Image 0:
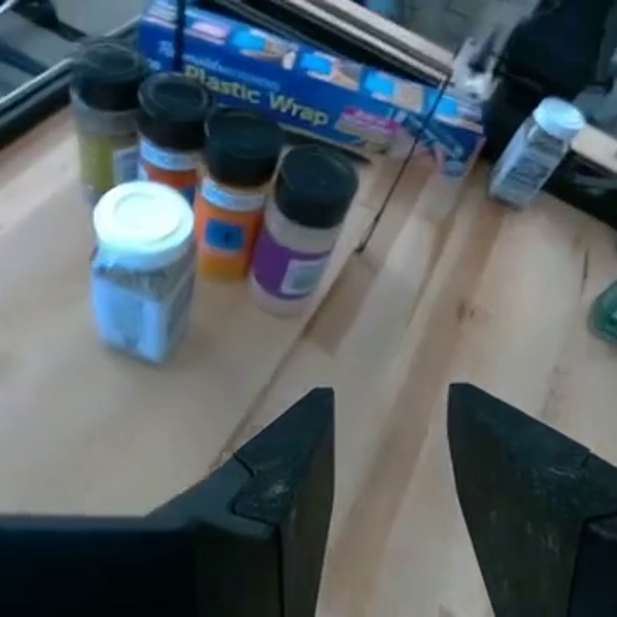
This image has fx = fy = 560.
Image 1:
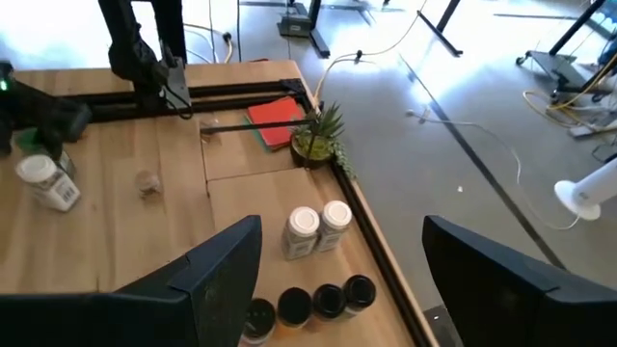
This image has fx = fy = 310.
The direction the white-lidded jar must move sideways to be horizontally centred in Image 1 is right.
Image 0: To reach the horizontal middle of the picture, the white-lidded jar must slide right.
